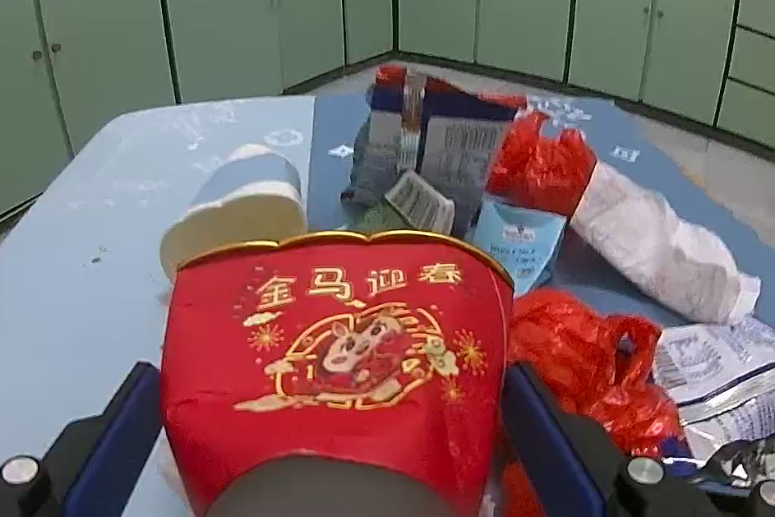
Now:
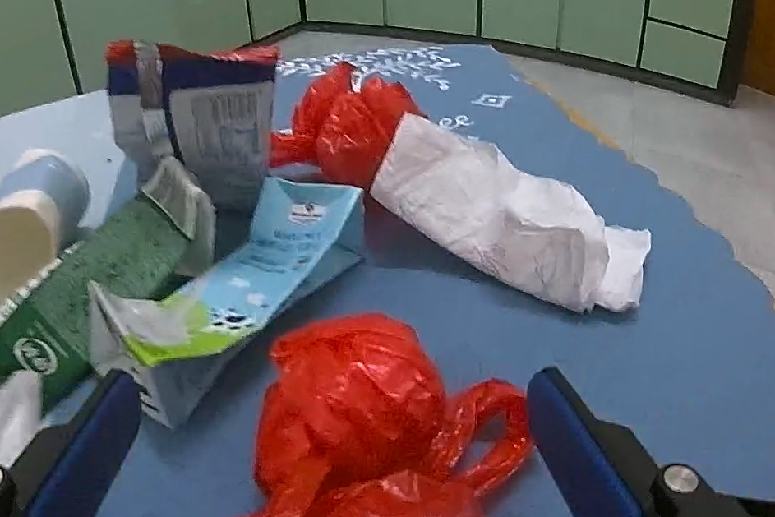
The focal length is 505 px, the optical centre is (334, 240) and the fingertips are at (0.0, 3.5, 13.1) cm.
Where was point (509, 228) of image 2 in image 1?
[672, 260]
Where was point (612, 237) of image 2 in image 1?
[740, 277]
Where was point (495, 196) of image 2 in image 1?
[661, 235]
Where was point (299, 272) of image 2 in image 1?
[527, 280]
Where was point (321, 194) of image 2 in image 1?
[531, 219]
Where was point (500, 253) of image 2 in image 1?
[661, 280]
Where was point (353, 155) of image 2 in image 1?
[558, 191]
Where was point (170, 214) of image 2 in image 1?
[411, 219]
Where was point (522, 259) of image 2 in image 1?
[677, 286]
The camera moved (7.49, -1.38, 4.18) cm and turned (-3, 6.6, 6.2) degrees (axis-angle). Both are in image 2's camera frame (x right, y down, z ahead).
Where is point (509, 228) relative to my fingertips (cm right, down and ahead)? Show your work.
Match in image 1: (672, 260)
Lens distortion: too large to triangulate
Estimated depth ≈ 18.5 cm
Right of the camera ≈ 6.7 cm
Down from the camera ≈ -0.5 cm
Offset = (right, down, depth) - fingertips = (6.7, -0.5, 18.5) - (0.0, 3.5, 13.1) = (6.7, -4.0, 5.4) cm
Between the fingers? no
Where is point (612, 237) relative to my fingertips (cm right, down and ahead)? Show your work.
Match in image 1: (740, 277)
Lens distortion: too large to triangulate
Estimated depth ≈ 19.2 cm
Right of the camera ≈ 11.8 cm
Down from the camera ≈ -0.2 cm
Offset = (right, down, depth) - fingertips = (11.8, -0.2, 19.2) - (0.0, 3.5, 13.1) = (11.8, -3.7, 6.1) cm
Between the fingers? no
